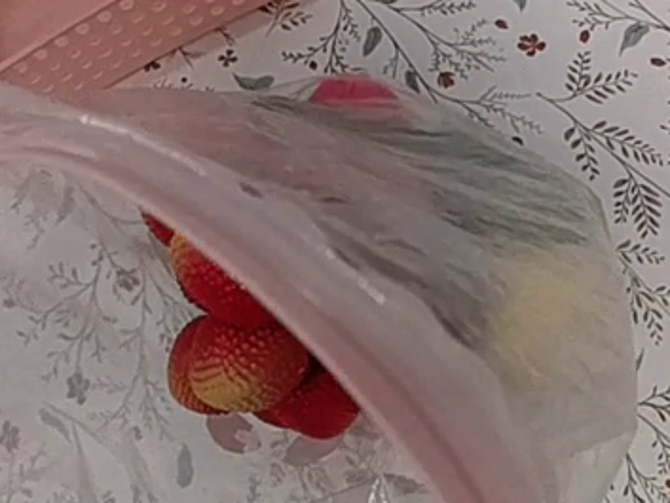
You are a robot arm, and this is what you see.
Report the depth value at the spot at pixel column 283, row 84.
about 39.5 cm
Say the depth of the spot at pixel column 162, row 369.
about 36.4 cm
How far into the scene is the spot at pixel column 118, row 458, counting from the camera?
about 35.5 cm
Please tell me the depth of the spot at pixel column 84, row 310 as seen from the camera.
about 37.9 cm
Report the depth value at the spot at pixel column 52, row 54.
about 34.6 cm
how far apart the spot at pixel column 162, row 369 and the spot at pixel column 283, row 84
about 18.7 cm
